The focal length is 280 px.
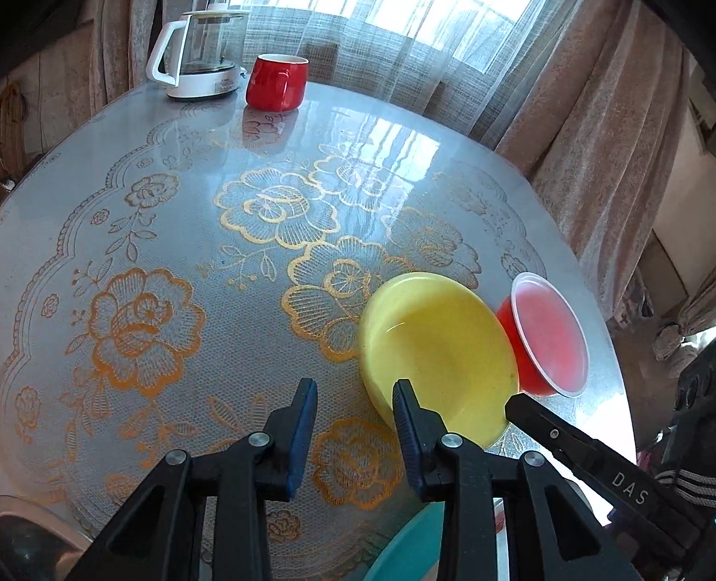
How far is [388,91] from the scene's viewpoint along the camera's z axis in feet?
2.321

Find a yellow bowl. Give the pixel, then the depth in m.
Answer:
[442,354], 0.198 m

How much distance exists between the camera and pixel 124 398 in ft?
0.366

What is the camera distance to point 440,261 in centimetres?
26.7

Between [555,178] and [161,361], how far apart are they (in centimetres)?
99.3

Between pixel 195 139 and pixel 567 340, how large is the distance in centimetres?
46.2

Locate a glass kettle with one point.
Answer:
(195, 52)

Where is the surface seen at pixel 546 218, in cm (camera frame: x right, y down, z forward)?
(40.6, -16.5, 49.6)

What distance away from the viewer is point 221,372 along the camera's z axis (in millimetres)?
145

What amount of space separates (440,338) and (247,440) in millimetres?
159

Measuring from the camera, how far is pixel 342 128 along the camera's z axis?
377 mm

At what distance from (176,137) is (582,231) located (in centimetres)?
106.5

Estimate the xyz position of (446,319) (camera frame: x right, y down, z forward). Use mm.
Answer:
(64, 20, 193)

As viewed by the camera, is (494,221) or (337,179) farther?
(494,221)

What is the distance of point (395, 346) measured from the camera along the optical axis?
0.611ft

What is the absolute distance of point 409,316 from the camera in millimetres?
192

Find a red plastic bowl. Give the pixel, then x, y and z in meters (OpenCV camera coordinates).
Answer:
(547,340), at (0.189, 0.046, 0.230)

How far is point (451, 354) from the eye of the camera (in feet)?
0.645

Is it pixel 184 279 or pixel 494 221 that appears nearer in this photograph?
pixel 184 279

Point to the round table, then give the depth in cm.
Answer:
(150, 212), 18.7 cm

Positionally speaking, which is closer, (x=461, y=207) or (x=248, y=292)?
(x=248, y=292)

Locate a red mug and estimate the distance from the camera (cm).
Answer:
(275, 82), 30.3 cm

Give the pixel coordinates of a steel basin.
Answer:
(22,546)
